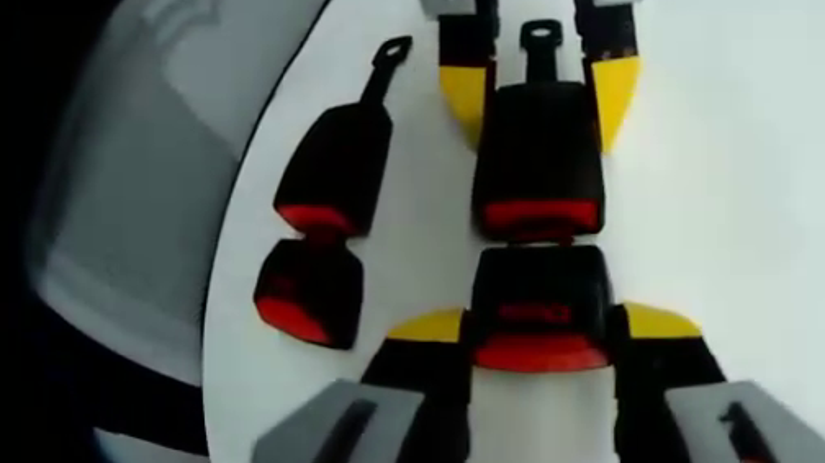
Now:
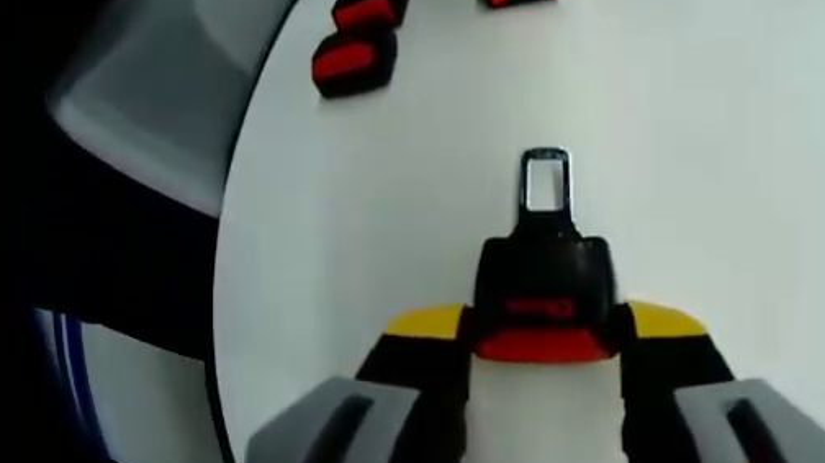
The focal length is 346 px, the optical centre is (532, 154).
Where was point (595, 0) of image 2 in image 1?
[656, 233]
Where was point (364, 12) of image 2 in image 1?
[313, 218]
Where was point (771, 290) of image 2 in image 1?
out of view
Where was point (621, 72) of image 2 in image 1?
hidden
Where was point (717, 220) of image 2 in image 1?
out of view
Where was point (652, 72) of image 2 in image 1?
hidden
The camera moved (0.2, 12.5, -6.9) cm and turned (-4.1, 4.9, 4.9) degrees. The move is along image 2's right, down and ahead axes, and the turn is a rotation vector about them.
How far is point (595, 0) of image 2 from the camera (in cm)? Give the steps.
In image 1: (656, 233)
Lens distortion: too large to triangulate
Estimated depth: about 21.6 cm
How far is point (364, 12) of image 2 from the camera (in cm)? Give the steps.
In image 1: (313, 218)
Lens distortion: too large to triangulate
Estimated depth: about 19.7 cm
